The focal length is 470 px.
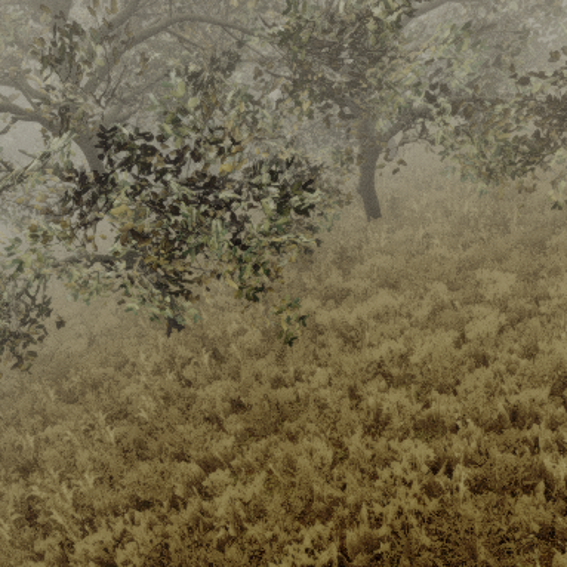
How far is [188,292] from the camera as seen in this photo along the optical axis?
24.4 feet

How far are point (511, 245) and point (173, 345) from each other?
7186mm

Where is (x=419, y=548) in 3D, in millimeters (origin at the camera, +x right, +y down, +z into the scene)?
(1323, 2597, 4447)

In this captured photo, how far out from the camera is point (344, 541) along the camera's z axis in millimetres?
4769

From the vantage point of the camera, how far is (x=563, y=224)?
10.9m

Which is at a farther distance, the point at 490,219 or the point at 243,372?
the point at 490,219

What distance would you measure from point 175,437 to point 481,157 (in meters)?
7.85

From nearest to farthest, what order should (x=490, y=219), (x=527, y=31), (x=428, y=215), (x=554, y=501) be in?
(x=554, y=501) < (x=527, y=31) < (x=490, y=219) < (x=428, y=215)

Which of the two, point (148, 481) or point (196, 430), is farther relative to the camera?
point (196, 430)

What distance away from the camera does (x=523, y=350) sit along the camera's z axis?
6803 mm

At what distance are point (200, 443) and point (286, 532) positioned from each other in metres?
2.00

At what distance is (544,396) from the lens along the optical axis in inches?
215

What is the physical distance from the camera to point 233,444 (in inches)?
263

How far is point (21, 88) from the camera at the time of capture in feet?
26.7

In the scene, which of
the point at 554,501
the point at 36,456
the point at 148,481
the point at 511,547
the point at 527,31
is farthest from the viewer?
the point at 527,31

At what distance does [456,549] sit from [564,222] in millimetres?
8910

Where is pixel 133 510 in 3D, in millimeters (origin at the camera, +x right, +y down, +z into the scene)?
(-1794, 2724, 5316)

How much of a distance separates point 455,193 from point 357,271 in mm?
4749

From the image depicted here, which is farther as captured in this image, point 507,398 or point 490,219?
point 490,219

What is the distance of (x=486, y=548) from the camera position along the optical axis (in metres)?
4.06

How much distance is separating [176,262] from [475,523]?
4.40m

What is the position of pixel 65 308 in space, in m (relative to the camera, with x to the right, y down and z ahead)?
(-6.55, 0.81, 13.85)

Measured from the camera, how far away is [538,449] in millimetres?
5298
